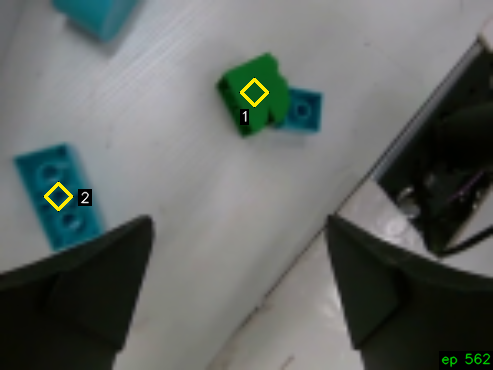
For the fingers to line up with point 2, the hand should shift 11.7 cm to the left.
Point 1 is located 10.7 cm from the end effector's fingertips.
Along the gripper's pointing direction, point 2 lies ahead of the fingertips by 3.6 cm.
